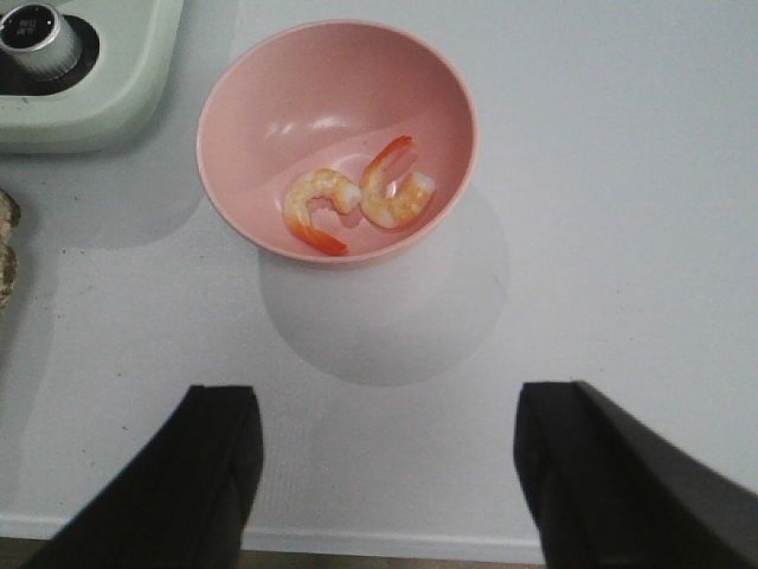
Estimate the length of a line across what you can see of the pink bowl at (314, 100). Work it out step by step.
Physical size ≈ 13.1 cm
Edge pixels: (199, 128), (474, 155)
Size in the image = sqrt((474 - 199)^2 + (155 - 128)^2) = 276 px
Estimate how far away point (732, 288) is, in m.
0.306
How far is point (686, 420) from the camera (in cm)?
28.3
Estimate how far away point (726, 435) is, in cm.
28.0
